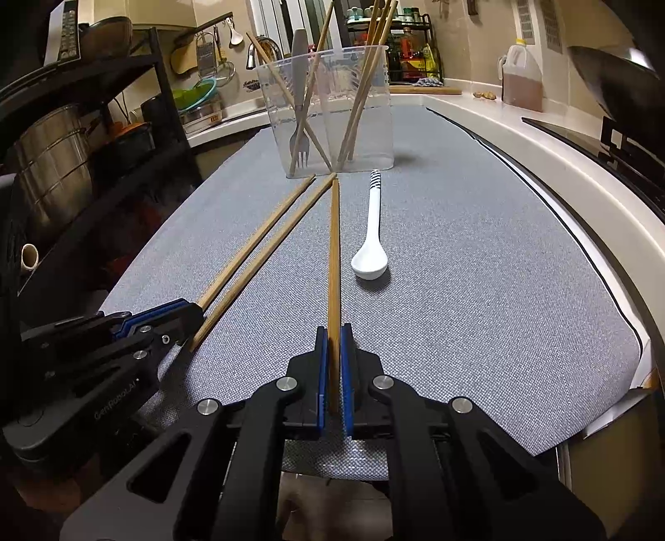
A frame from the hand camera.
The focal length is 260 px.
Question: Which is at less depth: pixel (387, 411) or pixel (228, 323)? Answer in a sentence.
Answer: Pixel (387, 411) is in front.

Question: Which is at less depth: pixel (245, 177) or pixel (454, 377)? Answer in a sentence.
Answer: Pixel (454, 377) is in front.

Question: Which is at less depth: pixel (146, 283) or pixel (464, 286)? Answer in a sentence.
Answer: Pixel (464, 286) is in front.

